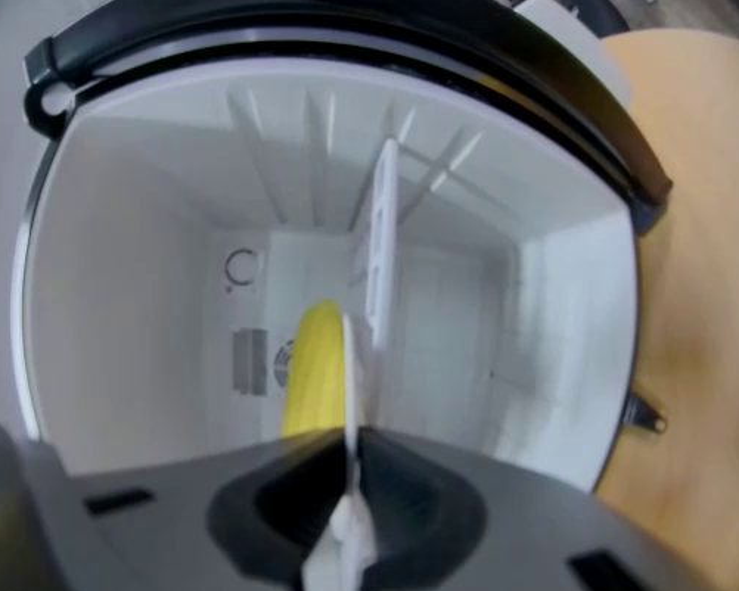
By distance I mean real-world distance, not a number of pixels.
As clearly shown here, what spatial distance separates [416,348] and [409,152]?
0.221 m

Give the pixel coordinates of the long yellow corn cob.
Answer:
(310, 370)

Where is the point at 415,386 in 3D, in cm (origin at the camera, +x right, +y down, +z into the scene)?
(6.2, 11.9, 27.4)

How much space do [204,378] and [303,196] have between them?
0.238 metres

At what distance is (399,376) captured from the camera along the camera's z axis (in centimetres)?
27.0

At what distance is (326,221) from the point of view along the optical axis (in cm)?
23.0

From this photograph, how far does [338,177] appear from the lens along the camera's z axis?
5.87 inches

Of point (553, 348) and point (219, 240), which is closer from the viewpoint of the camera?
point (553, 348)

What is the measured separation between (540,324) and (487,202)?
142 mm

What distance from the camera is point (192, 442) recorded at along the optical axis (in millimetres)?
169

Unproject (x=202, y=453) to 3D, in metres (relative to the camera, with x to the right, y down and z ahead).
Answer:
(-0.202, 0.188, 0.184)

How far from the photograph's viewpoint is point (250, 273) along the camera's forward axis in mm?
240

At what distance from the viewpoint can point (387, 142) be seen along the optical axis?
11.2 cm

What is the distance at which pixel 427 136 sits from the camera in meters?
0.106

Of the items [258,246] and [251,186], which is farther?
[258,246]

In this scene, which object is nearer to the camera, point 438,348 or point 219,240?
point 219,240

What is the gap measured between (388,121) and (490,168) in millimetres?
70

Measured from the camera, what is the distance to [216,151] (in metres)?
0.107
